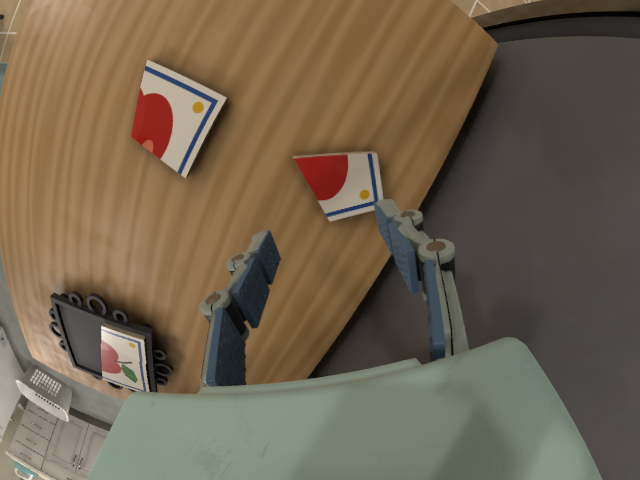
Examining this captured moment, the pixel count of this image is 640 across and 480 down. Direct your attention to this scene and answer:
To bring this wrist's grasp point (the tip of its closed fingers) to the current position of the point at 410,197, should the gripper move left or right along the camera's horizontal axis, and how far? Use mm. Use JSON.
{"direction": "right", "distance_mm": 77}

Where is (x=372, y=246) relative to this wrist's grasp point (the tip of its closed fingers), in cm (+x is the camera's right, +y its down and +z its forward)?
(4.5, 0.4, 7.8)

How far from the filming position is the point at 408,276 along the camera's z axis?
0.119 meters

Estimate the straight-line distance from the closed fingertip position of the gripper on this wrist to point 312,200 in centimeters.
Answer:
6.0

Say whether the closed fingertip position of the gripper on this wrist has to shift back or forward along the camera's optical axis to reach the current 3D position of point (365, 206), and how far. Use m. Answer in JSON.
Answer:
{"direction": "forward", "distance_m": 0.049}

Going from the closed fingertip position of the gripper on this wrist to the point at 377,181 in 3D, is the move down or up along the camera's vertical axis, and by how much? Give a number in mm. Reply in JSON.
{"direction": "up", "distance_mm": 49}

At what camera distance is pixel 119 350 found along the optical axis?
230mm

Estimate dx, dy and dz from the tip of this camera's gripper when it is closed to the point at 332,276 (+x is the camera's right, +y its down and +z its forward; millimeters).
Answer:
(8, 32, 86)

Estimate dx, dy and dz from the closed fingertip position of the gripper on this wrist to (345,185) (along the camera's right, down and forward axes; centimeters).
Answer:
(1.6, -4.5, 3.8)

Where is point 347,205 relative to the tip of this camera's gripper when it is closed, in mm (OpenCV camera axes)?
(19, -30, 46)

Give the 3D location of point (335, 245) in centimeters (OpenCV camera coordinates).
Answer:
(1.4, 0.5, 24.1)

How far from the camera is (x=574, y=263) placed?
0.107 meters

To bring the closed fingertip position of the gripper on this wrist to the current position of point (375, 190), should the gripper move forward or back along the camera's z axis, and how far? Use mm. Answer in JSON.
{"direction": "forward", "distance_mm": 44}

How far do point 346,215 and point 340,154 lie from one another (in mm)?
50

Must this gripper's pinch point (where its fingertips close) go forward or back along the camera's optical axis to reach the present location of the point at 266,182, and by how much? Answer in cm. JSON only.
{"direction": "forward", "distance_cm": 3.5}

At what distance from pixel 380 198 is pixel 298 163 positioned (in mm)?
73

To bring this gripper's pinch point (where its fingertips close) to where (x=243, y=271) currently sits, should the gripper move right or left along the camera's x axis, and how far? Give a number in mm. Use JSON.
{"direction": "left", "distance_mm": 44}

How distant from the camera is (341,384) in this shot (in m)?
0.045

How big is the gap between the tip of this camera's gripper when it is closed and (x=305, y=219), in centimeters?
6.0

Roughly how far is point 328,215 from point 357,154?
0.176 ft
